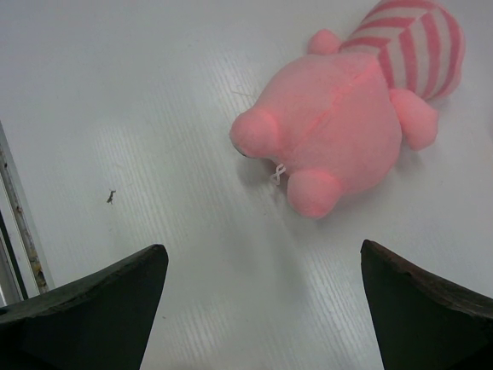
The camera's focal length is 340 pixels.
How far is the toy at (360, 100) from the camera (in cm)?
24.9
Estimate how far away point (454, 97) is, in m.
0.311
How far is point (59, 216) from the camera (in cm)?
29.4
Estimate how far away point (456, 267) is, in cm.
29.2
